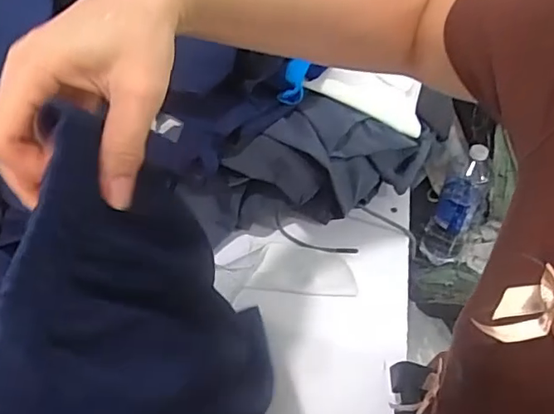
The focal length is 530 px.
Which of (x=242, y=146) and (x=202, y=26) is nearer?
(x=202, y=26)

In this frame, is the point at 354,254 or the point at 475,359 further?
the point at 354,254

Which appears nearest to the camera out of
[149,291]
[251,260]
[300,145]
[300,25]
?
[149,291]

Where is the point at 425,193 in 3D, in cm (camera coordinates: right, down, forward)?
(36.0, -3.3, 128.4)

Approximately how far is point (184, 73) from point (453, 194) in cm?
76.4

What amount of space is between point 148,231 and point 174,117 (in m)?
0.302

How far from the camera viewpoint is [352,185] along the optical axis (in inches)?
24.19

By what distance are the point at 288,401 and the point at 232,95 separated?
1.078 ft

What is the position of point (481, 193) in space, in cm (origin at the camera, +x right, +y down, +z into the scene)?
(39.7, -2.7, 102.9)

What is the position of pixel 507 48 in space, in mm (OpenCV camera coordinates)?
(132, -91, 303)

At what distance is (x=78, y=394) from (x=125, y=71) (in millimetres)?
142

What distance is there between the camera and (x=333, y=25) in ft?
1.120

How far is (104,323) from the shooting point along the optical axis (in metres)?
0.234

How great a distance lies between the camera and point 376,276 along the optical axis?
2.086 feet

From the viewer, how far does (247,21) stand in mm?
312

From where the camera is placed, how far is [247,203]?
0.638 meters

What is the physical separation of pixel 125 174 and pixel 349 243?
1.456ft

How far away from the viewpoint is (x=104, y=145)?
9.98 inches

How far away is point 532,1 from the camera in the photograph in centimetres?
28.7

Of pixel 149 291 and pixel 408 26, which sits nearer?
pixel 149 291

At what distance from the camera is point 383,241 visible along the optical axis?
2.181ft

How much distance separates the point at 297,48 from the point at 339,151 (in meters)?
0.260

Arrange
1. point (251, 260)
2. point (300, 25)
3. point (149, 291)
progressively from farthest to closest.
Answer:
point (251, 260) > point (300, 25) > point (149, 291)
